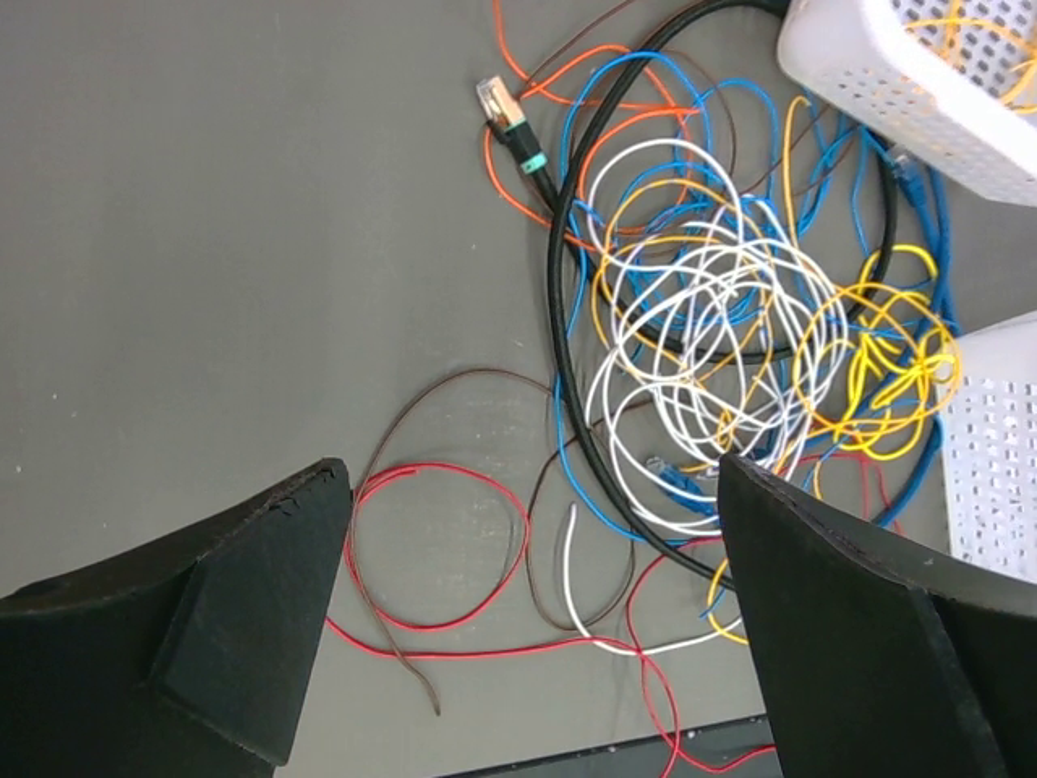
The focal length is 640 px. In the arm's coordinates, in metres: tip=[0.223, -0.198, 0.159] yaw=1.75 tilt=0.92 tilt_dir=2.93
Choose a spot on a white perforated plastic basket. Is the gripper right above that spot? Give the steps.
White perforated plastic basket: pixel (992, 414)
Going straight down, the gripper lands at: (389, 420)
Gap right in the picture ~ 0.349 m
Gap up in the picture ~ -0.007 m
Picture right, in the arm's axes = (cos(yaw), sin(yaw)) = (cos(1.75), sin(1.75)) = (-0.178, 0.984)
Picture up, in the arm's axes = (-sin(yaw), cos(yaw)) = (-0.984, -0.178)
Move = gap right * picture right + gap up * picture up = 0.349 * (-0.178, 0.984) + (-0.007) * (-0.984, -0.178) = (-0.055, 0.345) m
New position = tip + move = (0.223, -0.198) + (-0.055, 0.345) = (0.168, 0.147) m
Distance to move = sqrt((-0.055)**2 + 0.345**2) = 0.349 m
Lined up (within 0.02 m)? 0.349 >= 0.02, so no
